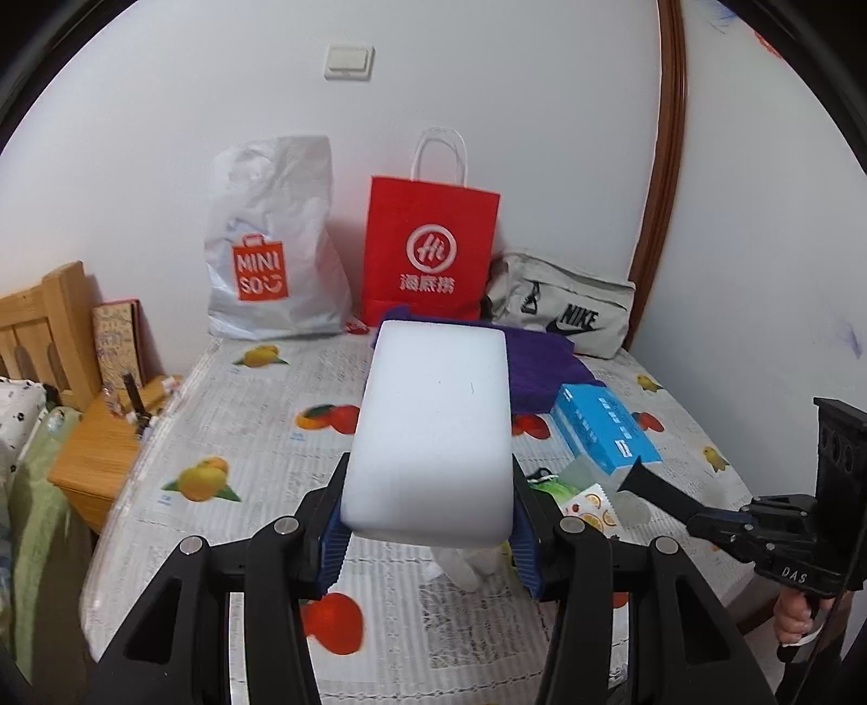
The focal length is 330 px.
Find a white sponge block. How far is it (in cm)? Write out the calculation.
Pixel: (428, 473)
Edge pixels: (356, 427), (510, 441)
Apparent size = √((510 - 356)² + (441 - 427)²) = 155 px
Physical size ≈ 4.8 cm
Depth = focal length · physical size / apparent size = 330 · 4.8 / 155 = 10.2 cm
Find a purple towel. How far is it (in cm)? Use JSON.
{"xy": [543, 363], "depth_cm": 57.8}
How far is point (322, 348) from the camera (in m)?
0.516
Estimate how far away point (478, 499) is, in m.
0.089
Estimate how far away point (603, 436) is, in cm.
34.4
